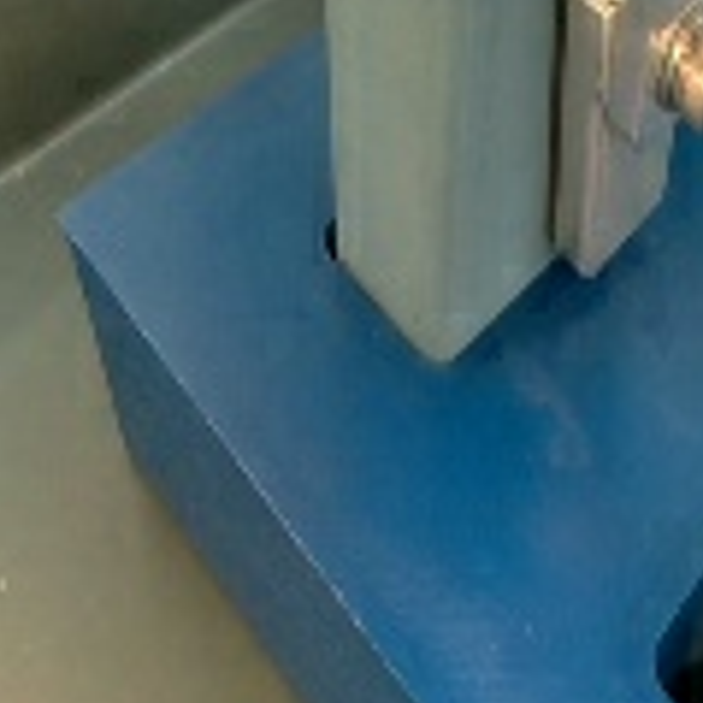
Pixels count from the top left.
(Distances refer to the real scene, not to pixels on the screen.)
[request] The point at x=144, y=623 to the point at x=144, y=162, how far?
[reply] 6.0cm
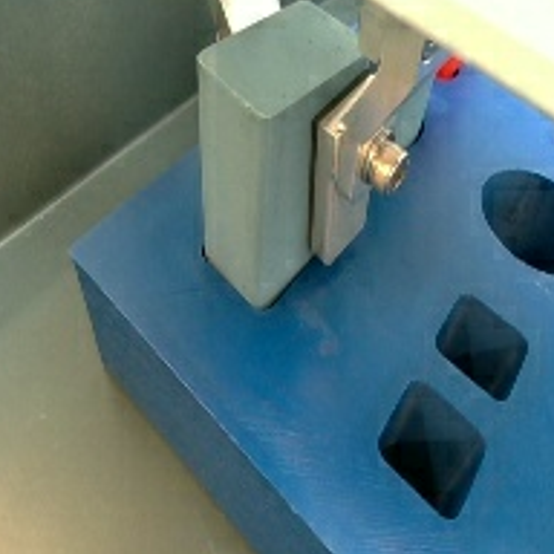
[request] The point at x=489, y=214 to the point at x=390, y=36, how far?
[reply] 9.6cm
